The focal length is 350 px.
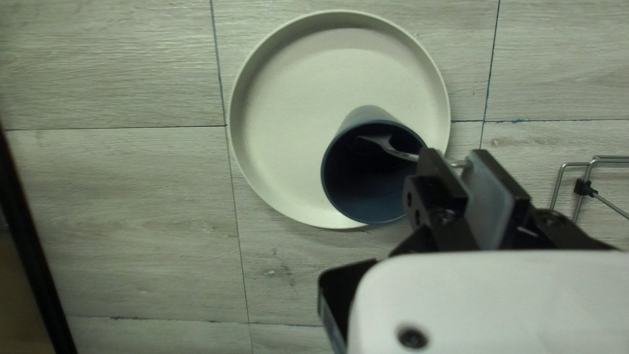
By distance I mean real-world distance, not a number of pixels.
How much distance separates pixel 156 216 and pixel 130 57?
210 mm

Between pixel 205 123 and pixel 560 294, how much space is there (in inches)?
16.53

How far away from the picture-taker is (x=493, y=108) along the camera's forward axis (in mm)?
401

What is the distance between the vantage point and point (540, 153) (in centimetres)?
41.3

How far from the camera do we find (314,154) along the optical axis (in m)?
0.44

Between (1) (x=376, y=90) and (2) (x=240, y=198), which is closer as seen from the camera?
(1) (x=376, y=90)

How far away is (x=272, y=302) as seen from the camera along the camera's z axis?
0.53 meters

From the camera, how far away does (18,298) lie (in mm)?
571

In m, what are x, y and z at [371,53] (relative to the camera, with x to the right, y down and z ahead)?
(0.065, -0.136, 0.390)

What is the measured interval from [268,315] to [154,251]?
193mm

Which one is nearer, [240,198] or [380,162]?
[380,162]

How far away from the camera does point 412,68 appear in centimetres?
39.1

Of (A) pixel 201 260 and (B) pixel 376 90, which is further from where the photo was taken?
(A) pixel 201 260

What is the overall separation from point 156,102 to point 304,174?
0.20 meters

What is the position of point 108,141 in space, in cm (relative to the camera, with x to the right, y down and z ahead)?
(-26.4, -4.6, 45.9)

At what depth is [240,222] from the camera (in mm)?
483

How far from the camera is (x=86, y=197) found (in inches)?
19.35

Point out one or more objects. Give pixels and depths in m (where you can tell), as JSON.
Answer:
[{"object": "slim silver metal utensil", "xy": [392, 149]}, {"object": "plate", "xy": [288, 118], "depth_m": 0.424}, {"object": "whole dark blue cup", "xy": [387, 207], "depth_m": 0.306}]
